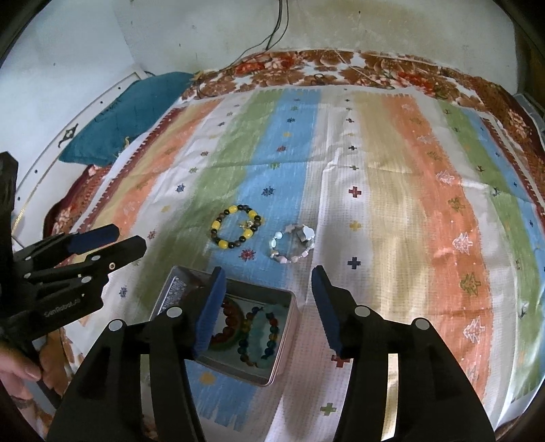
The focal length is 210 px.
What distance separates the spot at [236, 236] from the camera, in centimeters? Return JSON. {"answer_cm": 30.6}
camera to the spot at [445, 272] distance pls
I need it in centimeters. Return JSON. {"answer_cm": 20.3}
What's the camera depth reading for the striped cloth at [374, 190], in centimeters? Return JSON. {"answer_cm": 29.5}
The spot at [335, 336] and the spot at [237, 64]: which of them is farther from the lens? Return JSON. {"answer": "spot at [237, 64]"}
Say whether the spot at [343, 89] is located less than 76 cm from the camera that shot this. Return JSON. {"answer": true}
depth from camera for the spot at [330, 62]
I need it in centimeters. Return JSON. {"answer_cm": 63.3}
